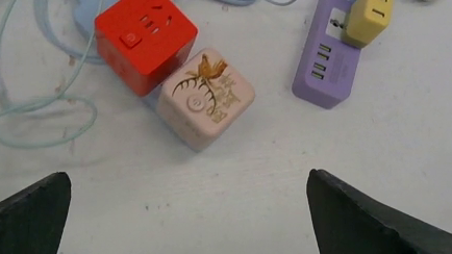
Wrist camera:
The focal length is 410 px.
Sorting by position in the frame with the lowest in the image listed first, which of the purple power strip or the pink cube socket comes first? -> the pink cube socket
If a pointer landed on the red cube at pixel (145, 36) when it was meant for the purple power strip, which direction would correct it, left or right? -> right
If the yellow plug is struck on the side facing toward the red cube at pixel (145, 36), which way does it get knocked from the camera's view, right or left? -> right
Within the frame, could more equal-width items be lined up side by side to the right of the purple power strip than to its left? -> no
